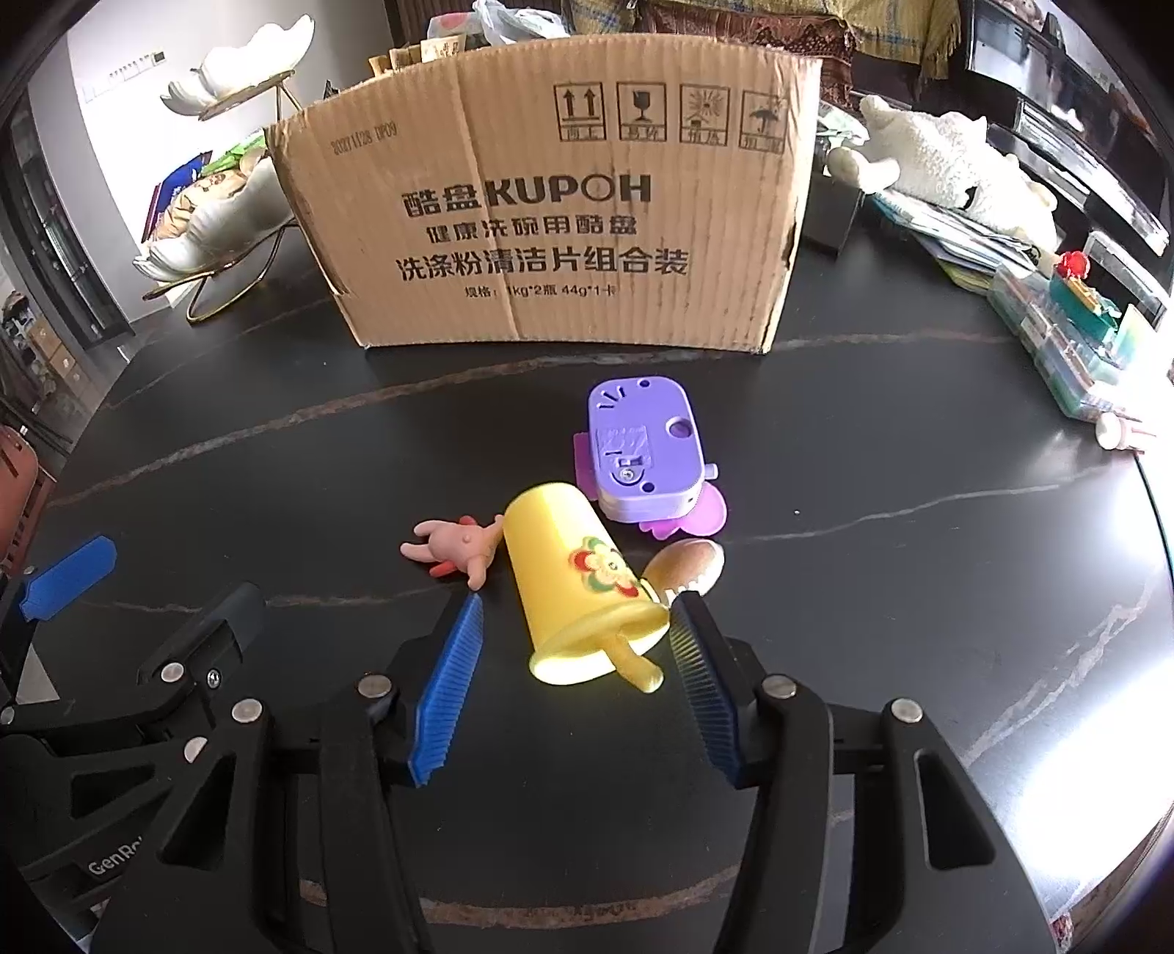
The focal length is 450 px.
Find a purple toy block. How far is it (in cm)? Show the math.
Position in the image: (646, 448)
Endpoints: (591, 460), (701, 443)
Apparent span = √((701 − 591)² + (460 − 443)²) = 111 px
True span ≈ 3.9 cm
Distance from the camera = focal length × true span ÷ apparent span = 450 × 3.9 ÷ 111 = 15.8 cm
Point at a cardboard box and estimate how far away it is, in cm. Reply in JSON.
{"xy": [551, 198], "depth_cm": 15.6}
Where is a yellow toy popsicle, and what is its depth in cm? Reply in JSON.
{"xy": [580, 588], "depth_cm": 10.3}
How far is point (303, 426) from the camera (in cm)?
22.2
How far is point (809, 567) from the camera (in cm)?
15.3
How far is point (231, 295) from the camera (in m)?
0.360
